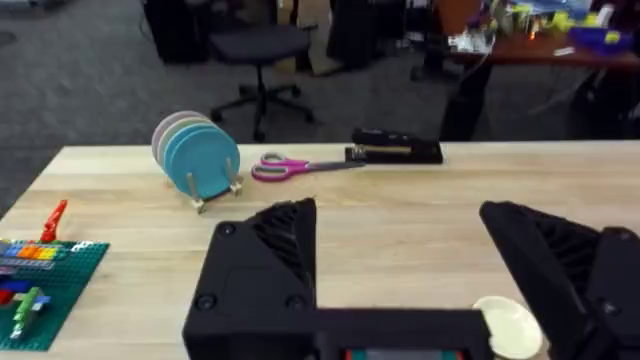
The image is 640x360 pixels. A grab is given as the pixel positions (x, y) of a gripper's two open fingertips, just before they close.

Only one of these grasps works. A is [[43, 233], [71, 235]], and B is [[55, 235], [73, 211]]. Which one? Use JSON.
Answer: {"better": "A", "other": "finger_hits_object"}

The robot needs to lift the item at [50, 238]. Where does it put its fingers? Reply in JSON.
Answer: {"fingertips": [[45, 248], [81, 211]]}

